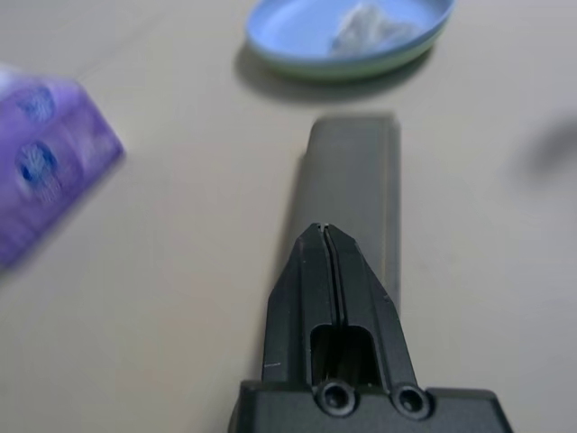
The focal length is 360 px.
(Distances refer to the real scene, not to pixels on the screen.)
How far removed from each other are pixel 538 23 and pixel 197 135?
0.327 meters

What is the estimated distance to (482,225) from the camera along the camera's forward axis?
20.6 cm

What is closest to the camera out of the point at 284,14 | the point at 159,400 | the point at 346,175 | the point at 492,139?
the point at 159,400

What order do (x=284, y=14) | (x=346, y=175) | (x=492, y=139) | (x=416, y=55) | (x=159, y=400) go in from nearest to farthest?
(x=159, y=400) → (x=346, y=175) → (x=492, y=139) → (x=416, y=55) → (x=284, y=14)

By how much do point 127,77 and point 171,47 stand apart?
0.064 m

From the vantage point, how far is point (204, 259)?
0.712ft

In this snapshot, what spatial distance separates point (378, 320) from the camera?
3.22 inches

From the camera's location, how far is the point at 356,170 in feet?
0.673

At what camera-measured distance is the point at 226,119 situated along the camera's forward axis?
30.2 cm

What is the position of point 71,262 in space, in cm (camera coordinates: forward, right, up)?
(23.0, -14.0, -2.8)

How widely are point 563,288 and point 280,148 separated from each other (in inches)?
7.57

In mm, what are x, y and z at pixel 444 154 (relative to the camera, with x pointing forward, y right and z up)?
(244, 108, 44)

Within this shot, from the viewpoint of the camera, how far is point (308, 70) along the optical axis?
11.75 inches

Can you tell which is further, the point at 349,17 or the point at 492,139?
the point at 349,17

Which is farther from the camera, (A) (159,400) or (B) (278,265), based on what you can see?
(B) (278,265)

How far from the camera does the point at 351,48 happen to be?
0.321m

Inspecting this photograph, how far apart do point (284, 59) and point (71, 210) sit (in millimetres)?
205

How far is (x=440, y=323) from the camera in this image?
0.176m

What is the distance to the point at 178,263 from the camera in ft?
0.716

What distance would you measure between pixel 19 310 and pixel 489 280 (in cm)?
27.0

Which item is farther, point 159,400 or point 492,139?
point 492,139

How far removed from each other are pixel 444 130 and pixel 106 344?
0.259m

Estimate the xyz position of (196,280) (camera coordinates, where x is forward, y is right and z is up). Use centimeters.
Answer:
(20.9, -5.4, -3.6)
